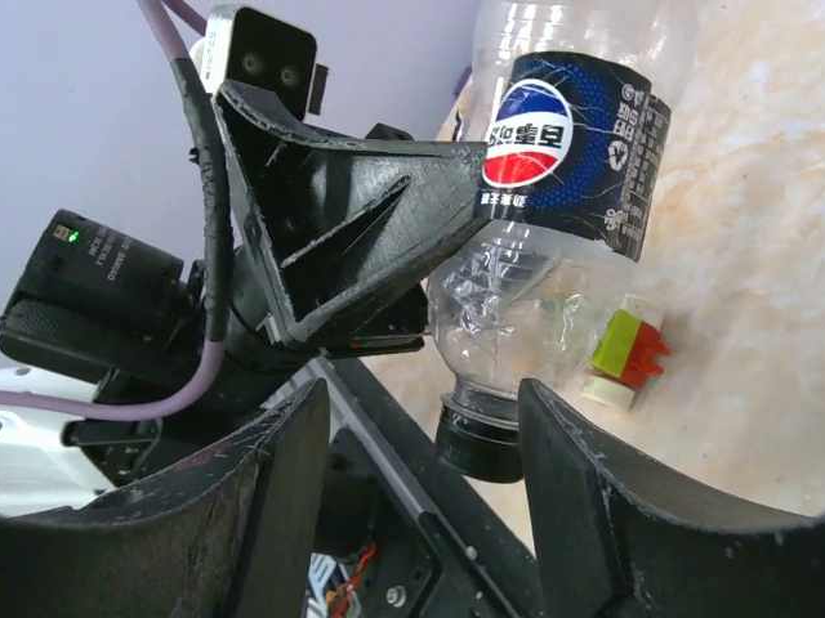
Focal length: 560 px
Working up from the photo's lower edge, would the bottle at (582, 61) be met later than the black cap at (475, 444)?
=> yes
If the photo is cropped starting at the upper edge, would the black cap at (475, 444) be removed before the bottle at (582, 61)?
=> no
